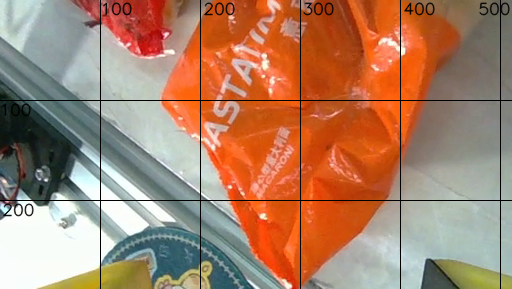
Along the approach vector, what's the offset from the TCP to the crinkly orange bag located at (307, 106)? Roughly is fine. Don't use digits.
Fifteen centimetres
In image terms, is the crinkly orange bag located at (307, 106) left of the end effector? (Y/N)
N
